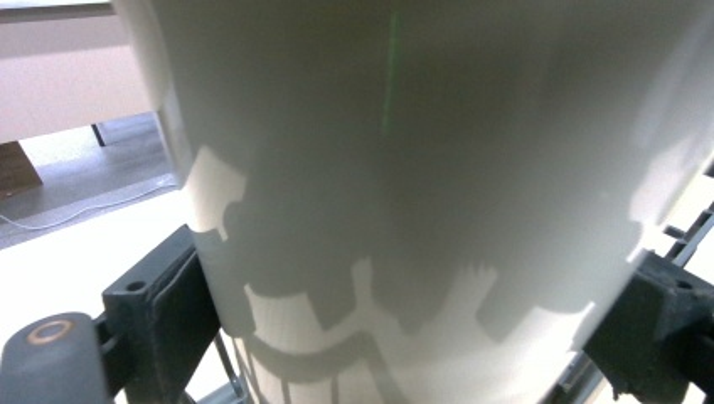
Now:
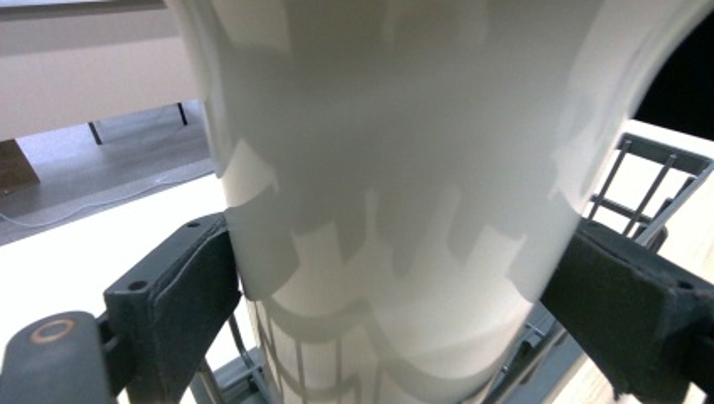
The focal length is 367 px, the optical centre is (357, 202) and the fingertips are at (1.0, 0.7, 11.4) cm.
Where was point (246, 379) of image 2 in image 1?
out of view
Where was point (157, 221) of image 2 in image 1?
[158, 222]
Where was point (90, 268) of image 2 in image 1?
[84, 272]
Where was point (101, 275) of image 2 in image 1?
[95, 280]
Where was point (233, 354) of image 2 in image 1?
[221, 380]
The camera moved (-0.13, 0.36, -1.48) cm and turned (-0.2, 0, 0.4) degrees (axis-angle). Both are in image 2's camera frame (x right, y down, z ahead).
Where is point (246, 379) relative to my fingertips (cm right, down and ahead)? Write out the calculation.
Same point in image 1: out of view, so can't triangulate
Depth by eye ≈ 16.8 cm
Right of the camera = (x - centre x) * depth / focal length = (246 - 357) * 16.8 / 367 = -5.1 cm
Down from the camera = (y - centre y) * depth / focal length = (379 - 202) * 16.8 / 367 = 8.1 cm
From the fingertips = (right, down, depth) - fingertips = (-5.1, 8.1, 16.8) - (1.0, 0.7, 11.4) = (-6.1, 7.4, 5.4) cm
Between the fingers? no
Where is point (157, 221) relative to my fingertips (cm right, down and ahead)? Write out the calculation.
Same point in image 1: (158, 222)
Lens distortion: small
Corrected for the turn = (158, 222) rotated by (0.2, 0, -0.4) degrees = (158, 222)
Disparity in x = 158 - 157 = 1 px, too small to triangulate
Depth by eye ≈ 30.6 cm
Right of the camera = (x - centre x) * depth / focal length = (157 - 357) * 30.6 / 367 = -16.7 cm
Down from the camera = (y - centre y) * depth / focal length = (221 - 202) * 30.6 / 367 = 1.6 cm
From the fingertips = (right, down, depth) - fingertips = (-16.7, 1.6, 30.6) - (1.0, 0.7, 11.4) = (-17.7, 0.9, 19.2) cm
Between the fingers? no
